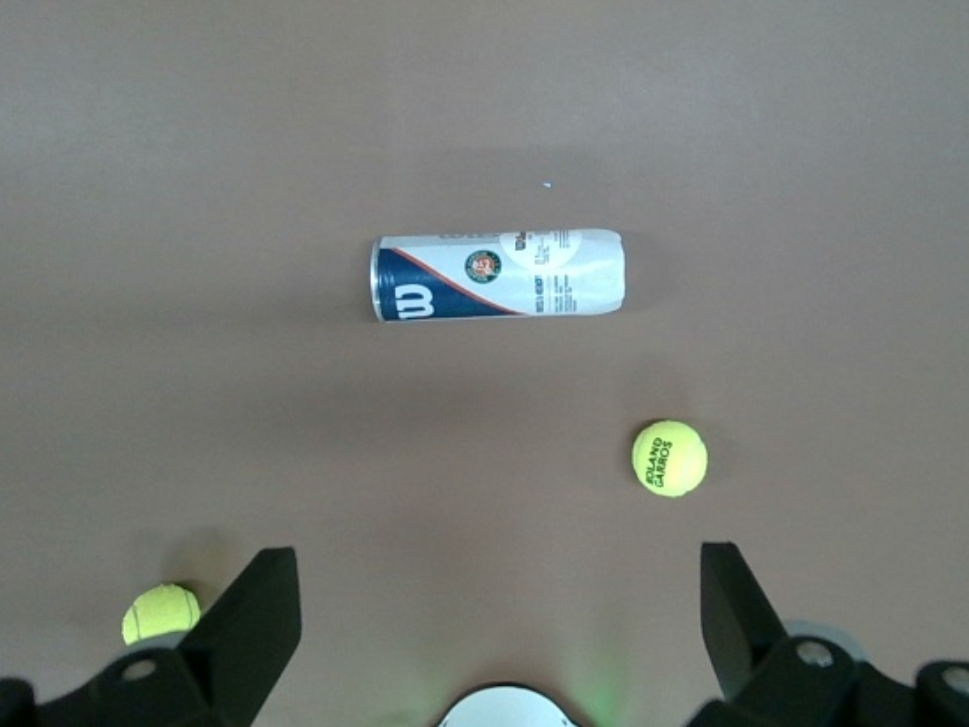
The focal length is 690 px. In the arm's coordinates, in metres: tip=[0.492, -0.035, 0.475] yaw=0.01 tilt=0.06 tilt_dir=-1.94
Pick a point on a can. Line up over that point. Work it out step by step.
Can: pixel (528, 272)
Where the gripper would land: (538, 294)
Gap right in the image ≈ -0.008 m
Gap up in the image ≈ 0.018 m
Image right, in the arm's axes = (cos(yaw), sin(yaw)) = (cos(0.01), sin(0.01)) = (1.000, 0.010)
Image up, in the arm's axes = (-sin(yaw), cos(yaw)) = (-0.010, 1.000)
Move = gap right × image right + gap up × image up = -0.008 × (1.000, 0.010) + 0.018 × (-0.010, 1.000) = (-0.008, 0.018) m
Goal = tip + move = (0.492, -0.035) + (-0.008, 0.018) = (0.484, -0.017) m
Distance to move = √((-0.008)² + 0.018²) = 0.01970 m
Lined up already (within 0.02 m)? 0.01970 < 0.02, so yes
